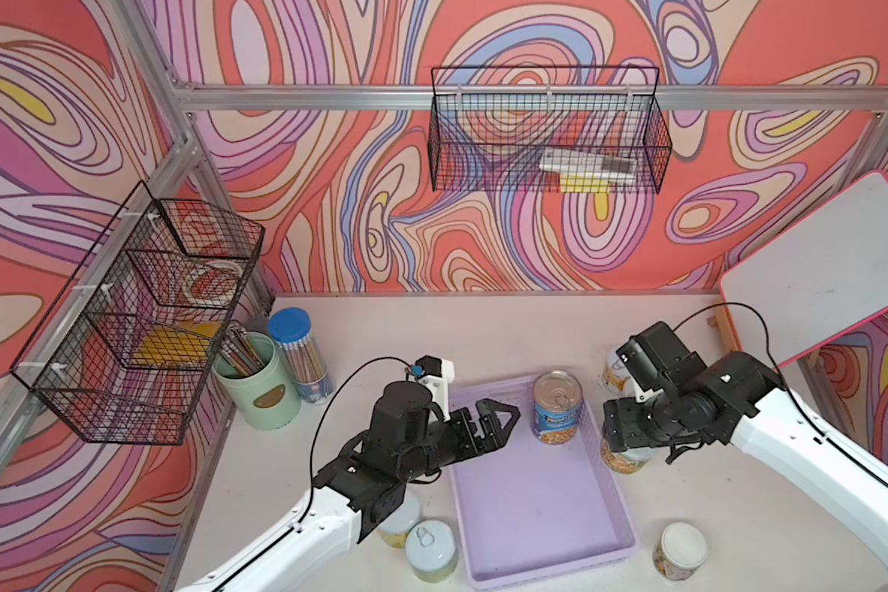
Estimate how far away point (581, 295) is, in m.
1.255
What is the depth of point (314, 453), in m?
0.635
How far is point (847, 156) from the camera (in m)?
1.014
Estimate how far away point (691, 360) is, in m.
0.597
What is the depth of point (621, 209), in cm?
110.9
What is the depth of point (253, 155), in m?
0.997
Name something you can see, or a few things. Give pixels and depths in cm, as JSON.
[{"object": "blue lid pencil tube", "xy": [291, 329], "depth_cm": 90.6}, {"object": "green pencil cup", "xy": [250, 370], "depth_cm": 93.8}]
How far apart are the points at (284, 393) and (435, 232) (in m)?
0.437
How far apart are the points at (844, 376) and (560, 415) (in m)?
0.608
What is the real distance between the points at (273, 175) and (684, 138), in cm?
75.9
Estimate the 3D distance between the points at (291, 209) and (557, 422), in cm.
67.3
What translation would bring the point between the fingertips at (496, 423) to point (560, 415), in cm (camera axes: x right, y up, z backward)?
10.4, -0.3, -11.0
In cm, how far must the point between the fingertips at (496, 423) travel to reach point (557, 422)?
15.7
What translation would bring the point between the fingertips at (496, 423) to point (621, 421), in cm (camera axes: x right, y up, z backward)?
15.9, 1.8, 10.8
